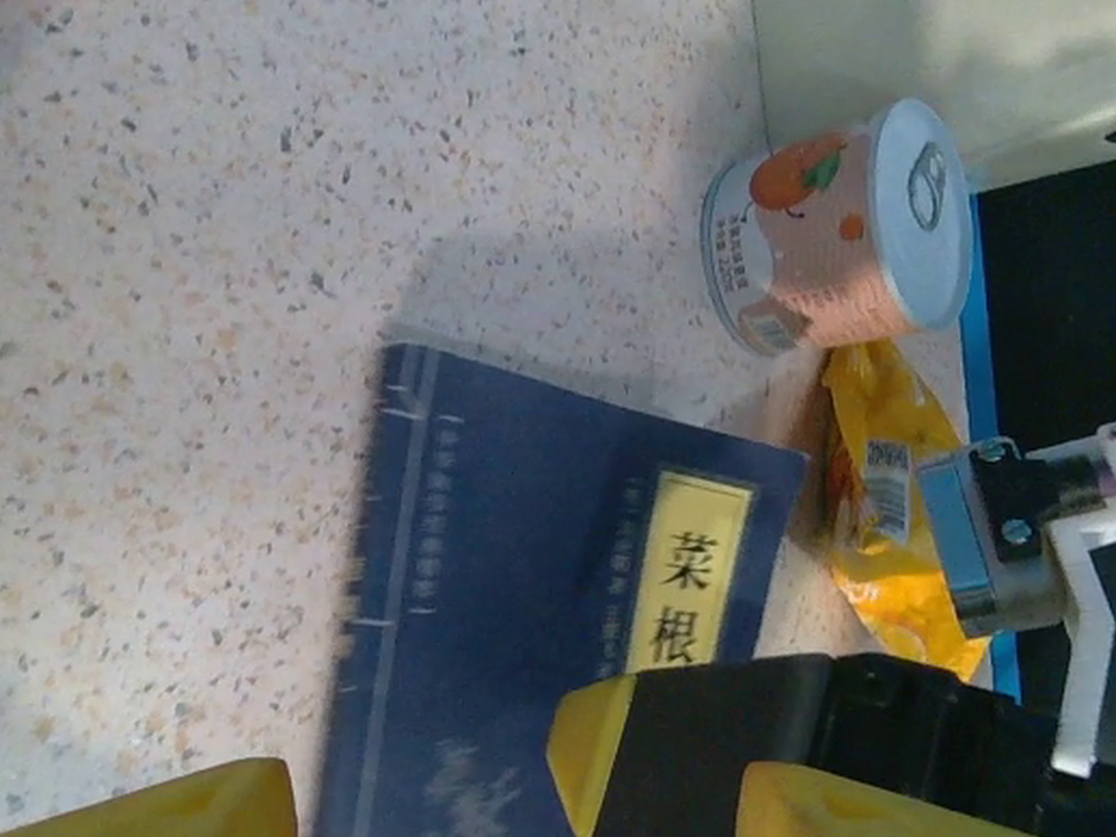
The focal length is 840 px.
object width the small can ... 9.4cm.
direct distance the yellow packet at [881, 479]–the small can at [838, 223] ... 9.0cm.
